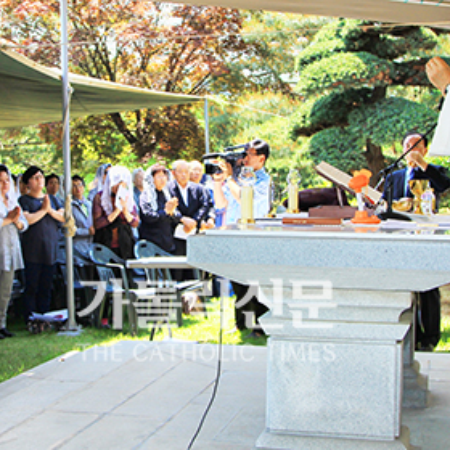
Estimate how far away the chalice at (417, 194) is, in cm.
416.0
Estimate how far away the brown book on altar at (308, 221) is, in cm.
309.2
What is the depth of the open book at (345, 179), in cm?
343.9
